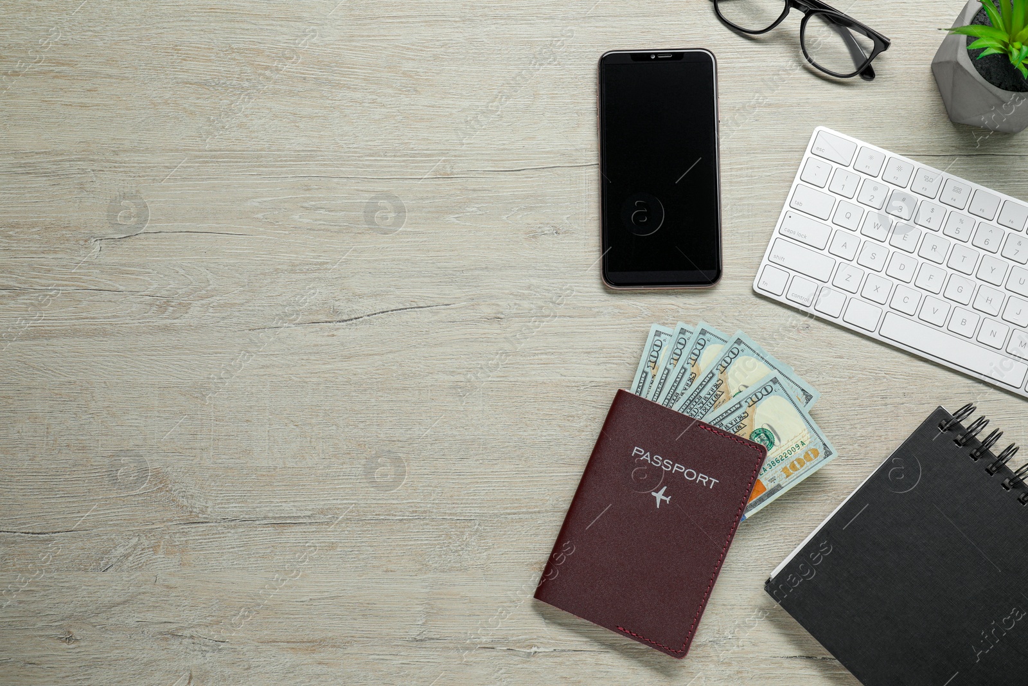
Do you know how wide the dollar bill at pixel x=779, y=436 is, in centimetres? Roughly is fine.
7 cm
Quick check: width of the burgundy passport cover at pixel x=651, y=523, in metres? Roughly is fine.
0.10 m
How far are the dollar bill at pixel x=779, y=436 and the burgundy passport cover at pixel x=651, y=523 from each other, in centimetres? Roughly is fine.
10 cm
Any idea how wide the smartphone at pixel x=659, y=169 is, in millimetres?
78 mm
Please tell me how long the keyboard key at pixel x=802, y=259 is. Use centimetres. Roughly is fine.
4 cm
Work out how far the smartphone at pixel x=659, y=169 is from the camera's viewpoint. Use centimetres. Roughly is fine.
53 cm
